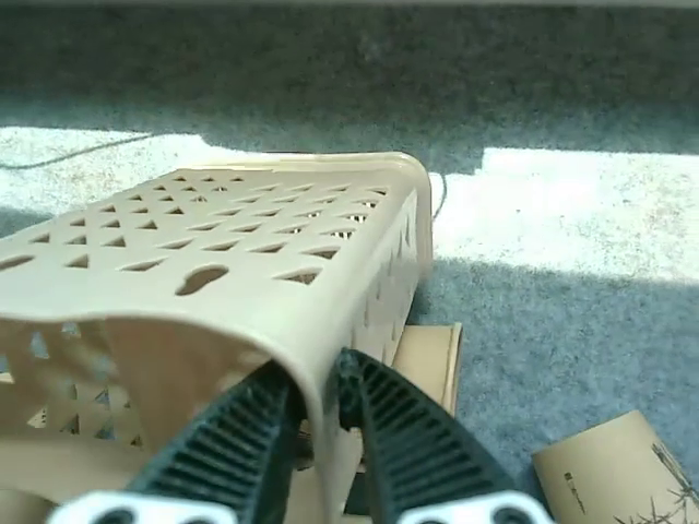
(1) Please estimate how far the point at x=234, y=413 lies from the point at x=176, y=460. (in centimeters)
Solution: 1.5 cm
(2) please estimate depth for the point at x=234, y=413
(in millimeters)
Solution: 98 mm
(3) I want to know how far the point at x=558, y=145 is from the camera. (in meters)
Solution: 0.312 m
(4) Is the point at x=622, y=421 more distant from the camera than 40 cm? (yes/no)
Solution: no
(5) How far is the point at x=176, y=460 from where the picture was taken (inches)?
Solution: 3.4 in
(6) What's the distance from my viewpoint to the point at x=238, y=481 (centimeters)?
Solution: 8.3 cm
